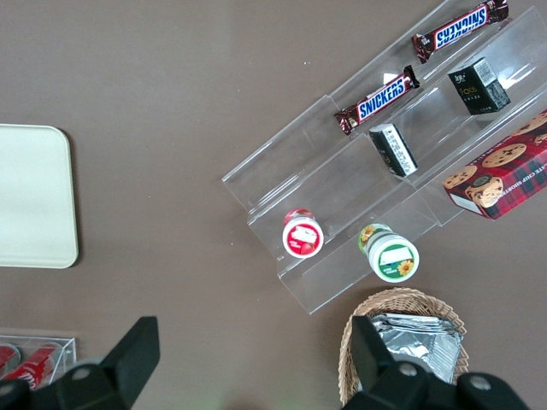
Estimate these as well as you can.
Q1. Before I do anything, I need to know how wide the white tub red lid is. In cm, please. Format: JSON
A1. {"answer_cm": 4.8}

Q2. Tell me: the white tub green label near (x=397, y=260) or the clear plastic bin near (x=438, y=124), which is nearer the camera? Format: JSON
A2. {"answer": "white tub green label"}

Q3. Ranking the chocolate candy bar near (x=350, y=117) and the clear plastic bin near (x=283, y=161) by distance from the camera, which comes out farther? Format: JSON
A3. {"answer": "clear plastic bin"}

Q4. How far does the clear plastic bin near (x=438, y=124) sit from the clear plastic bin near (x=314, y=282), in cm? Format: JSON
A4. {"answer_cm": 34.2}

